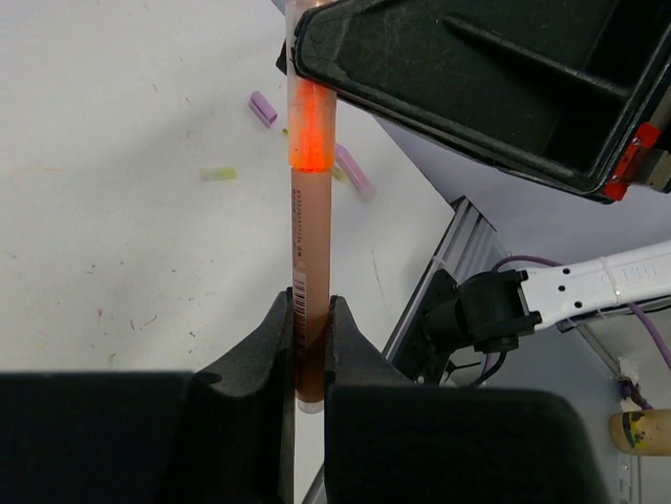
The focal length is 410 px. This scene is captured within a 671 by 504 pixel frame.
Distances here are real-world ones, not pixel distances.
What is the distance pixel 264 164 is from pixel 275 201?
0.051 metres

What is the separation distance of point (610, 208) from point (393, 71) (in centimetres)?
68.3

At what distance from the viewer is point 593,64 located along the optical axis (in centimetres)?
10.2

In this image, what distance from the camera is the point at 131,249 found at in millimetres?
375

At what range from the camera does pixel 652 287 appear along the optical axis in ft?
1.269

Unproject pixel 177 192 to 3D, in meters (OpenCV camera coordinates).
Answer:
(-0.162, -0.064, 0.423)

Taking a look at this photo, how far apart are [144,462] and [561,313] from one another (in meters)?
0.454

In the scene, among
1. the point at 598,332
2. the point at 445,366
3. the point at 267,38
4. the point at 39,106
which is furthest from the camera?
the point at 598,332

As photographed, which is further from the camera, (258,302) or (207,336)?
(258,302)

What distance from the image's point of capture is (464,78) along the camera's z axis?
3.89 inches

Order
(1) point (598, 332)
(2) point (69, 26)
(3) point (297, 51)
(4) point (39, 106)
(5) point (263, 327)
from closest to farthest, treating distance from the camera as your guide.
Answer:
1. (3) point (297, 51)
2. (5) point (263, 327)
3. (4) point (39, 106)
4. (2) point (69, 26)
5. (1) point (598, 332)

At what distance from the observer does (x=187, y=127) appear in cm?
45.8

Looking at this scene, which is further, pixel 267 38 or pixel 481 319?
pixel 267 38

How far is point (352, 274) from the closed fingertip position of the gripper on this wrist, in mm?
372

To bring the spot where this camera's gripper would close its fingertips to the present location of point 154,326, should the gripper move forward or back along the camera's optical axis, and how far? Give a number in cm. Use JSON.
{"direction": "forward", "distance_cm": 21.3}

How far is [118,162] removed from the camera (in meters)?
0.398

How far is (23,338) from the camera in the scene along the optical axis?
0.306 m

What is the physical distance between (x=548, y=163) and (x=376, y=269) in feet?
1.473

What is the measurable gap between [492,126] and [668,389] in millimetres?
1054

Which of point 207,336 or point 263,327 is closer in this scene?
point 263,327

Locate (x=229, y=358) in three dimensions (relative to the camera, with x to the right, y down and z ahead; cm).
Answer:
(-2.3, 2.3, 9.0)

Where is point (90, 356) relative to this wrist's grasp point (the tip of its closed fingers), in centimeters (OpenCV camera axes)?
(-18.9, 6.4, 17.7)

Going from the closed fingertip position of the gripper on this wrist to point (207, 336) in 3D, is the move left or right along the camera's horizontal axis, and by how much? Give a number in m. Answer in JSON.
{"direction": "left", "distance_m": 0.114}

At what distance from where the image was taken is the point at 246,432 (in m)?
0.061

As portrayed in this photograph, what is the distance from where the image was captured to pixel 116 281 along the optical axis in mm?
358

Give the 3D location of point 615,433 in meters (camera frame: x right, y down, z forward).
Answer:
(0.501, 0.316, 0.721)

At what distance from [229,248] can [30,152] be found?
19.2 centimetres
